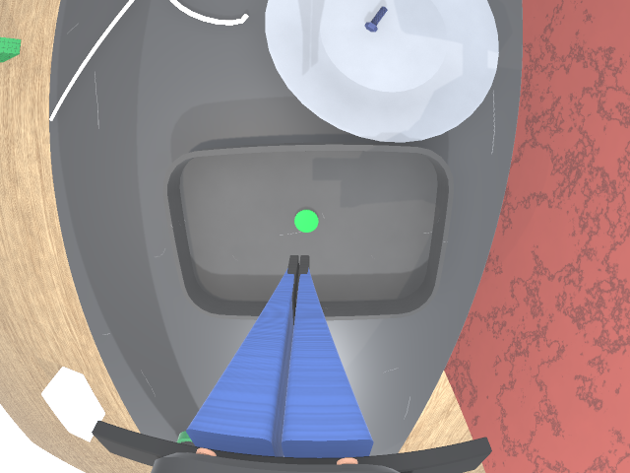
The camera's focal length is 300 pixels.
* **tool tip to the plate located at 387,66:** 179mm
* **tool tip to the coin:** 101mm
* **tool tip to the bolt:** 203mm
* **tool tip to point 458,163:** 182mm
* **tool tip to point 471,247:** 201mm
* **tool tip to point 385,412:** 334mm
